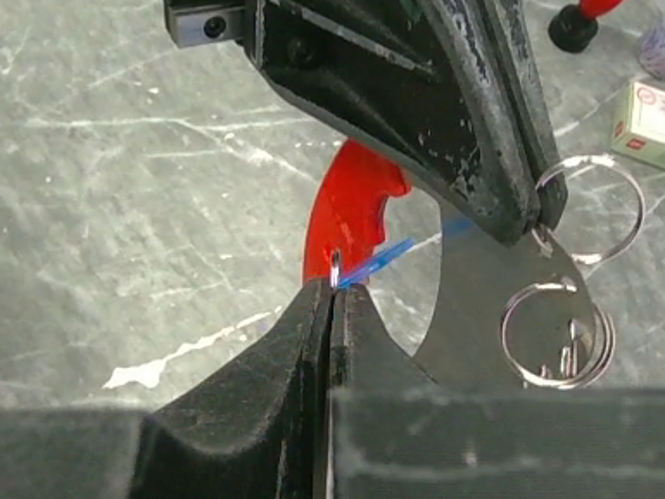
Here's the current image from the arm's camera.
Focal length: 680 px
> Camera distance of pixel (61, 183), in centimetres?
47.7 centimetres
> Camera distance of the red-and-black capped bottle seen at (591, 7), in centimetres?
55.9 centimetres
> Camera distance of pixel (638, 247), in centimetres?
54.8 centimetres
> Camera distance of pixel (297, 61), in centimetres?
16.8 centimetres
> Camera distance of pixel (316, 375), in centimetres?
9.8 centimetres
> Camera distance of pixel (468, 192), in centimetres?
13.8 centimetres
